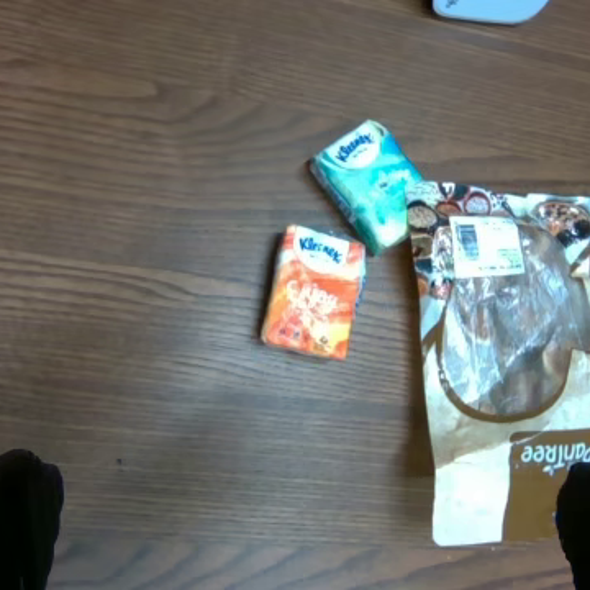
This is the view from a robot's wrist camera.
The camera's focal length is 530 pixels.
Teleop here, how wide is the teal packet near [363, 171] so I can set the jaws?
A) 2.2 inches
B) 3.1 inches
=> A
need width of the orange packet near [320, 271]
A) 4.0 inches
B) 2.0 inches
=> B
